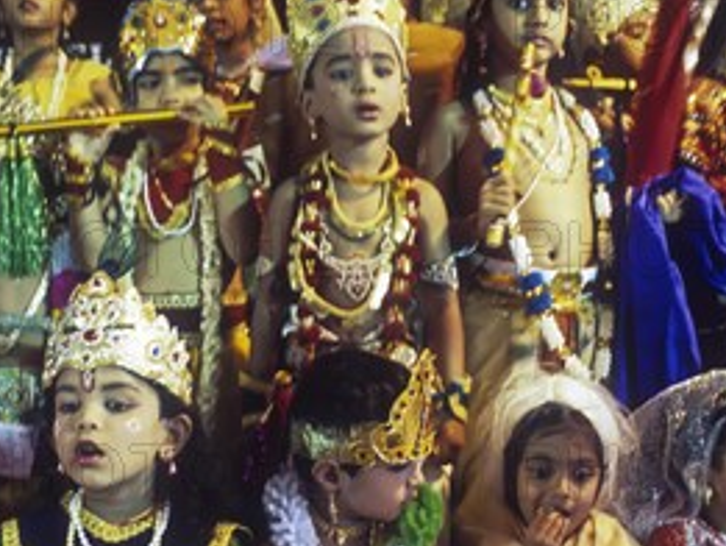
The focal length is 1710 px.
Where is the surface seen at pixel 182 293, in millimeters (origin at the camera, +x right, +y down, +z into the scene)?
(-342, 39, 3228)

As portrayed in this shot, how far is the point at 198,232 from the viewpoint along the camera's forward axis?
3246 mm

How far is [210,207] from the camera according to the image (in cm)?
326

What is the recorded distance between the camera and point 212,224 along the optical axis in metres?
3.25

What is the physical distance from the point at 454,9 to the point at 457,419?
82 centimetres

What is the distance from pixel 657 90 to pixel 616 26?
0.51ft

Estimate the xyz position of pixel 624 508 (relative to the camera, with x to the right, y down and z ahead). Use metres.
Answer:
(0.50, 0.45, 3.30)

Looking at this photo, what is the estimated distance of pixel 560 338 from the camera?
326 cm

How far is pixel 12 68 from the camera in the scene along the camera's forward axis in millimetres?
3369

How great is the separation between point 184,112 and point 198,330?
0.42 meters

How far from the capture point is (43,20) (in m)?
3.37

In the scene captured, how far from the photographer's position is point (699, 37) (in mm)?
3472

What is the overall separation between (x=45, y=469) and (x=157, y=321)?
396 mm

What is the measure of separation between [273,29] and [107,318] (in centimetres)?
71

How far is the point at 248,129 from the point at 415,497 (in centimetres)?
79

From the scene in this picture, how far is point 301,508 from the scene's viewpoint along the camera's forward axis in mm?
3093

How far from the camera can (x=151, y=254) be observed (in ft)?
10.6

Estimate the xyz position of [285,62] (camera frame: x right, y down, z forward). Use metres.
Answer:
(-0.15, -0.41, 3.34)
